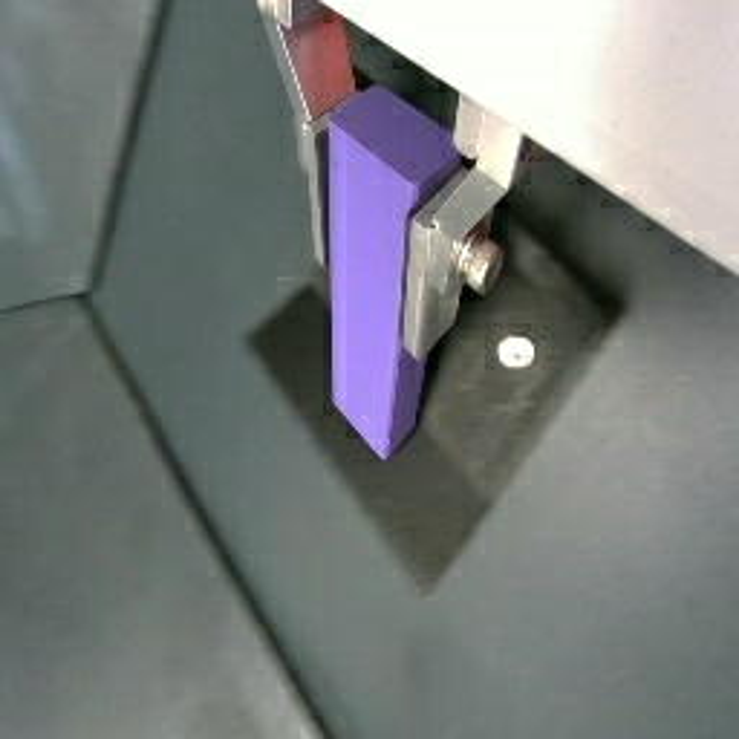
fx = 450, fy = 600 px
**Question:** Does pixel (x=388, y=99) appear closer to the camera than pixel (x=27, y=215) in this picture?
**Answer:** yes

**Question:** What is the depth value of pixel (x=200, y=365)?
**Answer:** 29.3 cm

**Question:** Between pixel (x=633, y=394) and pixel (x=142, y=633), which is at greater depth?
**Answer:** pixel (x=142, y=633)

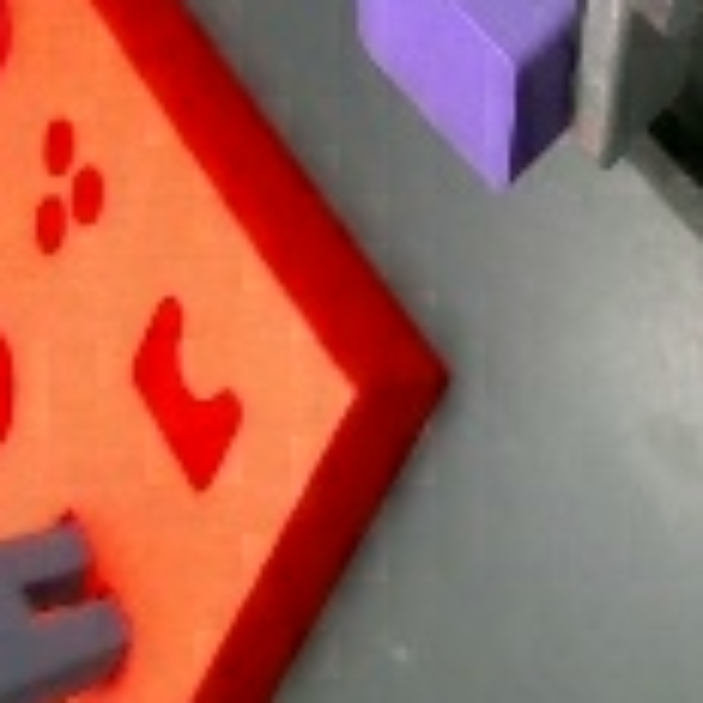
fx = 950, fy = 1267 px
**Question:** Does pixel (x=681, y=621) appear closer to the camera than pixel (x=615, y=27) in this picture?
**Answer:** no

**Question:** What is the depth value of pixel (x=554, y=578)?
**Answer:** 28.0 cm

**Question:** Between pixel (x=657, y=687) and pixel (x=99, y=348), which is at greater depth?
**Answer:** pixel (x=99, y=348)

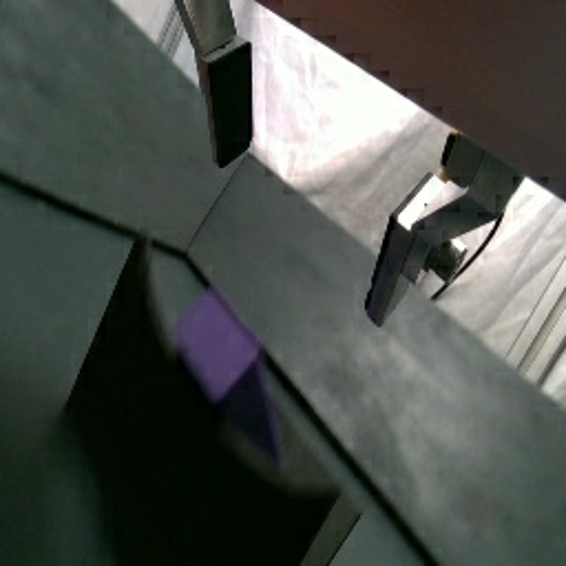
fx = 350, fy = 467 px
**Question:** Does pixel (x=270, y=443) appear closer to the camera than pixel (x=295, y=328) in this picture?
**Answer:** yes

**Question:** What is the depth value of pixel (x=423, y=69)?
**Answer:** 6.7 cm

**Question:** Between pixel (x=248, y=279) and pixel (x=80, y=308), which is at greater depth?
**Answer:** pixel (x=248, y=279)

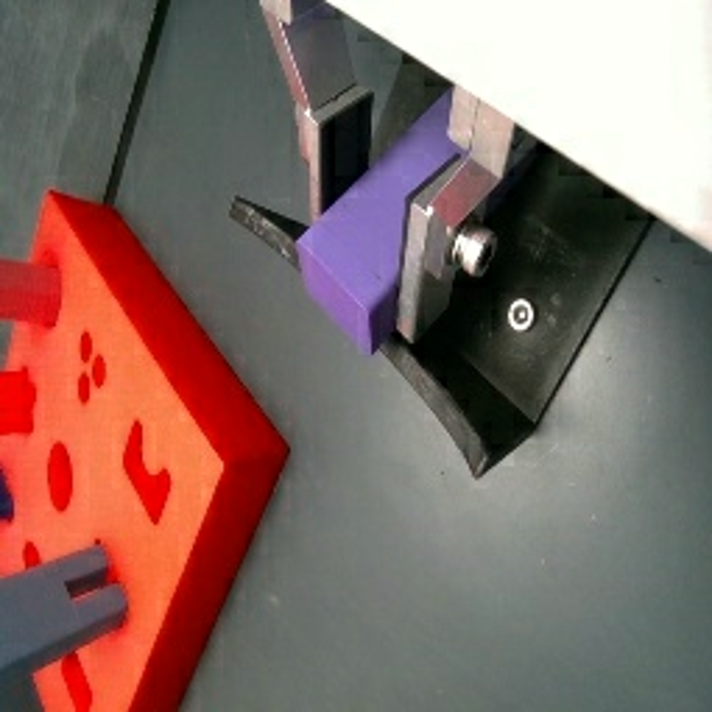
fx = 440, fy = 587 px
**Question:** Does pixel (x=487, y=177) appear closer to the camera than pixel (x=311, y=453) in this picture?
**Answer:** yes

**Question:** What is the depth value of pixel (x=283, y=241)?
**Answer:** 17.3 cm

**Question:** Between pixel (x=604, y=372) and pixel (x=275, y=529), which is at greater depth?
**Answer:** pixel (x=275, y=529)

